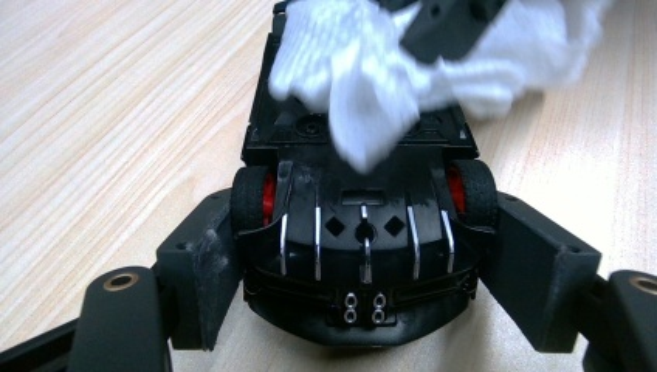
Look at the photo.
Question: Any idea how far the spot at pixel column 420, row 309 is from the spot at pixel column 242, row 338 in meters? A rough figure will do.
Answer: 0.06 m

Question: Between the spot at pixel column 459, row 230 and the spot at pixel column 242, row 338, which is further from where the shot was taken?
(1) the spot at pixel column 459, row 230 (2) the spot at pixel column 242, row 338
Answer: (2)

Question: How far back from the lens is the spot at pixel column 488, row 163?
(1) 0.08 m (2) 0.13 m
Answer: (2)

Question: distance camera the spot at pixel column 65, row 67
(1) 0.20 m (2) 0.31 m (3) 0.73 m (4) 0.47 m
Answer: (1)

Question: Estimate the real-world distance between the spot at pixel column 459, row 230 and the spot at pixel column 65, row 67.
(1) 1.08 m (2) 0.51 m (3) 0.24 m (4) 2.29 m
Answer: (3)

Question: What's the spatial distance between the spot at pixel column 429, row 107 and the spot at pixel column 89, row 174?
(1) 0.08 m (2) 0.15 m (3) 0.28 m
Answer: (2)

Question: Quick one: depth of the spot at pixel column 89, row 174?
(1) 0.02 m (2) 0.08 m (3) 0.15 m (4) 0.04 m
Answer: (3)

